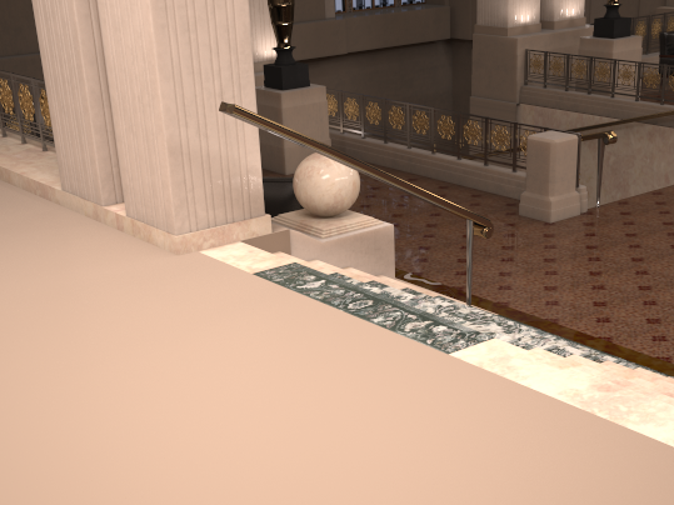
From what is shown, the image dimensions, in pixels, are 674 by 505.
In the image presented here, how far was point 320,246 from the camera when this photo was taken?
8.04 m

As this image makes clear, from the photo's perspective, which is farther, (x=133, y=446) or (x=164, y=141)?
(x=164, y=141)

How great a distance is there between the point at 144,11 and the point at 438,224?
5017 mm

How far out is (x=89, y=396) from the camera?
5.21 meters

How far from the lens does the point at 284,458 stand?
4518mm

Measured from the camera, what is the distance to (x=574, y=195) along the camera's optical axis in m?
11.4

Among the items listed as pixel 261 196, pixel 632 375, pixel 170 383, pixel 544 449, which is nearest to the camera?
pixel 544 449

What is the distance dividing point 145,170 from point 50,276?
3.20 feet

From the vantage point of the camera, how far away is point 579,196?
450 inches

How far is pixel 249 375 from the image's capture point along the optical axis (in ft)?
17.6

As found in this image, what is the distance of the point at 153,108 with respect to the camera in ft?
23.6

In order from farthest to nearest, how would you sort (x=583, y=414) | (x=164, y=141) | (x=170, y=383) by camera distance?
(x=164, y=141) > (x=170, y=383) > (x=583, y=414)

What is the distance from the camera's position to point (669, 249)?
10243 millimetres

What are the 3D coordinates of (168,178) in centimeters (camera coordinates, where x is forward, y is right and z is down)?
(723, -107, -46)

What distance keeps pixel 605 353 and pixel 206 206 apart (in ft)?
9.46

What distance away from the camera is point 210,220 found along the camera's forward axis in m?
7.47

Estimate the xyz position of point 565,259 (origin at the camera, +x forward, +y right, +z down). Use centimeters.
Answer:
(1008, 208, 6)

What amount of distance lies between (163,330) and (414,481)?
2201mm

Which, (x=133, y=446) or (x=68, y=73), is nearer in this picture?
(x=133, y=446)

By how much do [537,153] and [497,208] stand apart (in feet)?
2.84

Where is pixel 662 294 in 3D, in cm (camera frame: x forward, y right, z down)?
(908, 268, 34)

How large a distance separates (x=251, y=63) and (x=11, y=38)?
1367 cm
